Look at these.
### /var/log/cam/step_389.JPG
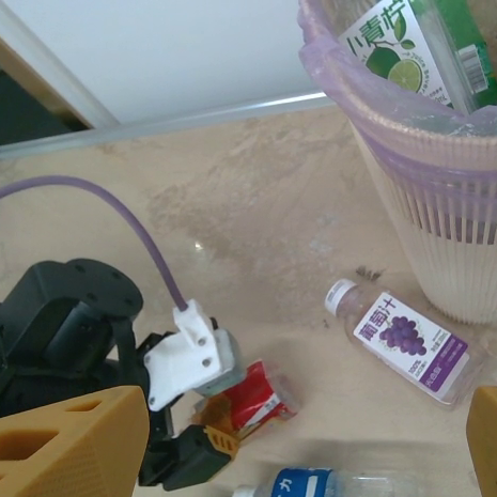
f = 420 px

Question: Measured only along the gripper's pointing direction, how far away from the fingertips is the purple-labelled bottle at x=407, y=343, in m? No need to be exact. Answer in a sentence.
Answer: It's 0.24m.

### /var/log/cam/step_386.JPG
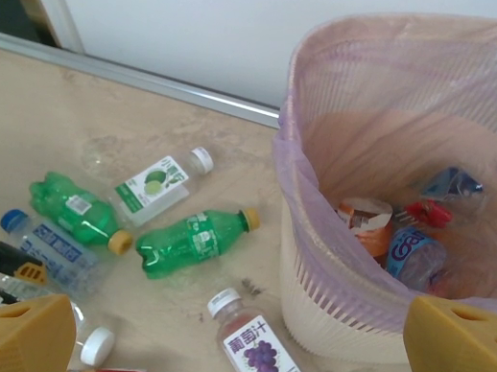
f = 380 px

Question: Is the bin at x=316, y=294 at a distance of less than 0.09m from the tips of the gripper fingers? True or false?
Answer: false

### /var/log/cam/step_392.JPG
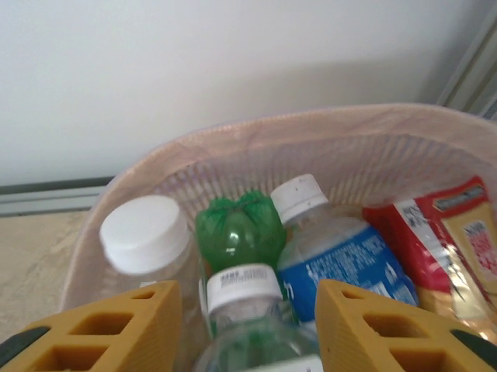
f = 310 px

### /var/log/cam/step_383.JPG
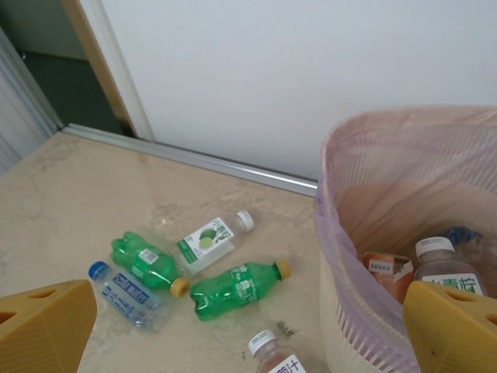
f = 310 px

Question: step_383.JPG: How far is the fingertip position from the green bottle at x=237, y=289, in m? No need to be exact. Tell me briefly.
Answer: 0.39m away.

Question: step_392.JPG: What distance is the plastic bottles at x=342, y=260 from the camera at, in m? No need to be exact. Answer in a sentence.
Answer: It's roughly 0.15m from the lens.

